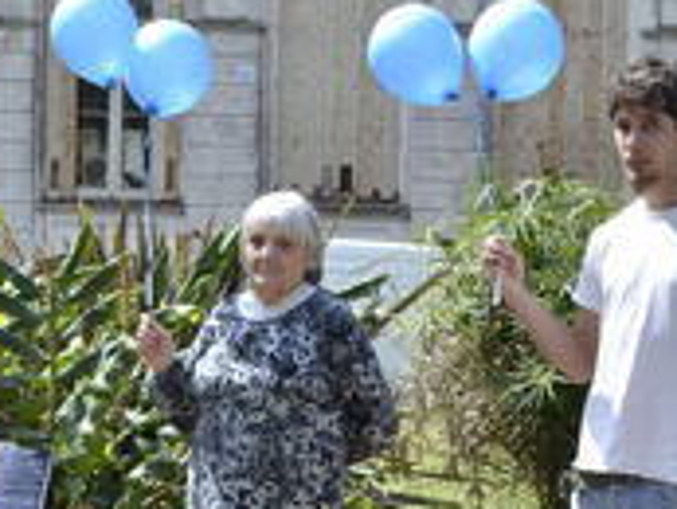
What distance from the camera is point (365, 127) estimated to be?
18.5m

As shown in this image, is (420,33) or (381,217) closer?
(420,33)

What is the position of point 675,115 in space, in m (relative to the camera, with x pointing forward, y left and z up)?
(4.46, -0.72, 0.30)

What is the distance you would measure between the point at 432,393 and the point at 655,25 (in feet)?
33.7

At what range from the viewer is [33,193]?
1865 cm

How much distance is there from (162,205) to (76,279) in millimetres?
11159

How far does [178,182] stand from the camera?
1850cm

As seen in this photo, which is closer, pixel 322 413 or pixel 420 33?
pixel 322 413

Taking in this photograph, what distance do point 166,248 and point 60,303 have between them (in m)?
0.48

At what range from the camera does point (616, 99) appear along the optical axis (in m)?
4.52

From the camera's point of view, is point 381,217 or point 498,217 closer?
point 498,217

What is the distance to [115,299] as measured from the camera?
283 inches

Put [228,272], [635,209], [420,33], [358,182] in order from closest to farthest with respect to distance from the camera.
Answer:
1. [635,209]
2. [420,33]
3. [228,272]
4. [358,182]

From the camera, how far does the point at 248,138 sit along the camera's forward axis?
18463 mm

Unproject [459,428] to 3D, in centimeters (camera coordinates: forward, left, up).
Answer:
(816, -48, -68)

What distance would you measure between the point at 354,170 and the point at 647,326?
1413 centimetres

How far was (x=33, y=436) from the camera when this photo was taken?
6910 mm

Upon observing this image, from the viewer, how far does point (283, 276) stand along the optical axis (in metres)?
4.84

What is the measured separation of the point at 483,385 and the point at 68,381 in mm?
1841

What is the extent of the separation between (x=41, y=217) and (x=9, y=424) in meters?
11.7

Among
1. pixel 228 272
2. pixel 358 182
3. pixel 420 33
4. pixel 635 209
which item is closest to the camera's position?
pixel 635 209

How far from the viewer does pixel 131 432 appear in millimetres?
6928

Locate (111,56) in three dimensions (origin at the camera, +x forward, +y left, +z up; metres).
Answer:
(6.17, 0.68, 0.59)
